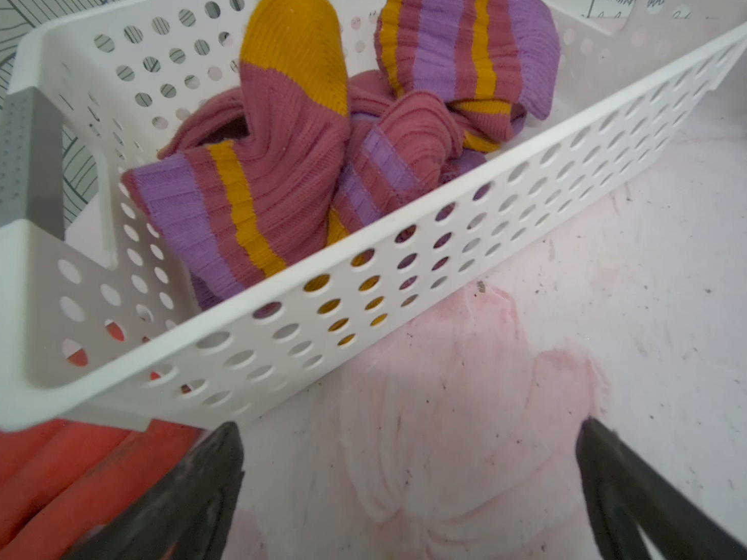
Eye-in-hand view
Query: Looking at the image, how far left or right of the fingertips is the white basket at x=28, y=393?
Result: Left by 8.0 centimeters
